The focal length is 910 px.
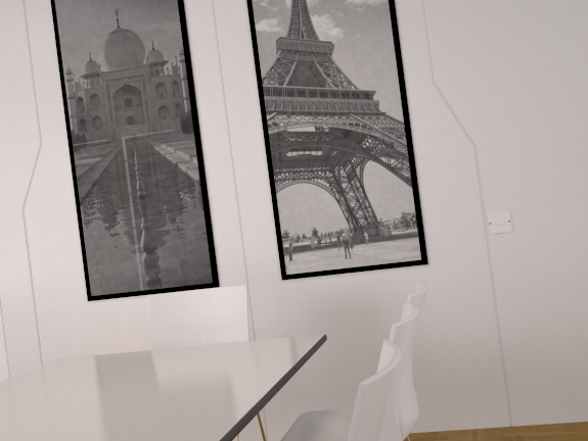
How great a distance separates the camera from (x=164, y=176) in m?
5.03

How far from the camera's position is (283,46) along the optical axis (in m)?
4.88

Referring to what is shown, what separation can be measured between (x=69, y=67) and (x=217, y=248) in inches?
53.0

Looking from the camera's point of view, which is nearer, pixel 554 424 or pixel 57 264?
pixel 554 424

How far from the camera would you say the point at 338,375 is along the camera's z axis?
16.1 feet

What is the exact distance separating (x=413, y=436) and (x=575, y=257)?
4.05 feet

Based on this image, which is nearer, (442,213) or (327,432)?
(327,432)

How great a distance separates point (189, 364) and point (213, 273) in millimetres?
1688

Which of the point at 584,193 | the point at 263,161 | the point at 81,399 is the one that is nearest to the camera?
the point at 81,399

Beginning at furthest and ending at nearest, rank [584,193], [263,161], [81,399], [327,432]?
[263,161] > [584,193] > [327,432] > [81,399]

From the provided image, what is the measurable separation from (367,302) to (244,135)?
1.12 meters

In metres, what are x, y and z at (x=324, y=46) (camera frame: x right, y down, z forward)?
(0.16, -0.93, 4.84)

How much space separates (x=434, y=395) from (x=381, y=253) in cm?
79

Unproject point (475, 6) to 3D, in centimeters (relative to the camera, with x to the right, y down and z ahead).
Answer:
(93, -110, 471)

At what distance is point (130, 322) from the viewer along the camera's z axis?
5.11 meters

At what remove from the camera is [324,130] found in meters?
4.85

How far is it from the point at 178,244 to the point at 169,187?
0.32 metres

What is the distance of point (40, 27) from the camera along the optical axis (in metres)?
5.15

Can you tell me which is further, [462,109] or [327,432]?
[462,109]

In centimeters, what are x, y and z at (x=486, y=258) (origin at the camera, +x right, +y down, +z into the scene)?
(99, 20, 474)

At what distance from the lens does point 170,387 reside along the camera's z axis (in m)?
2.90

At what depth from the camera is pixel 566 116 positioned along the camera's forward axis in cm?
464

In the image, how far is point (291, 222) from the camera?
490cm
